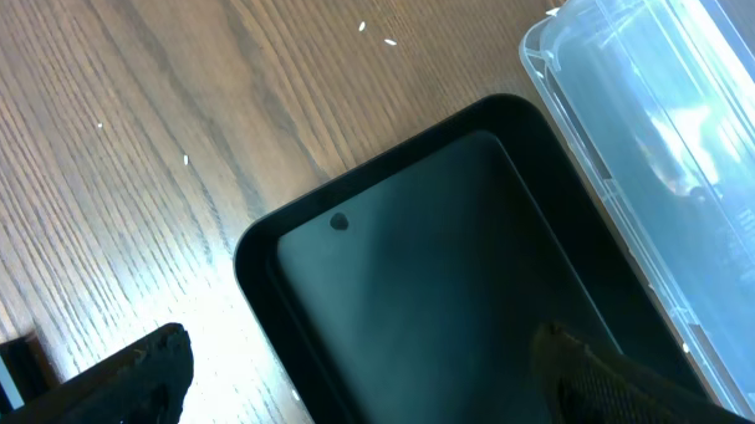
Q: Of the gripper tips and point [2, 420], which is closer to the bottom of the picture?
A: point [2, 420]
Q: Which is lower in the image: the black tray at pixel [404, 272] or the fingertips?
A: the fingertips
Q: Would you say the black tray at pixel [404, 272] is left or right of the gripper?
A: right
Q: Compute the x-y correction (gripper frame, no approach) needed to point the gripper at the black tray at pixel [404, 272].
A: 0.028 m to the right, 0.079 m down
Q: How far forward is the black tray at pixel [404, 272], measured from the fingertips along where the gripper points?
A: about 0.136 m
